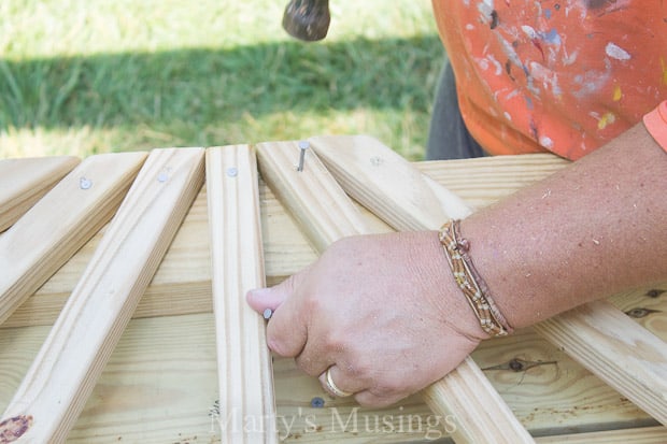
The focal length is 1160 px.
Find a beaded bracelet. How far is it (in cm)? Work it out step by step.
Pixel: (471, 281)
Endpoints: (443, 225), (499, 335)
Size in the image = sqrt((499 - 443)^2 + (335 - 225)^2) = 123 px
Actual size ≈ 6.3 cm
Depth = focal length * actual size / size in the image = 1160 * 6.3 / 123 = 59.4 cm
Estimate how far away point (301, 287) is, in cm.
60.4
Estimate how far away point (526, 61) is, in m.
0.688
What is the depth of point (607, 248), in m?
0.567
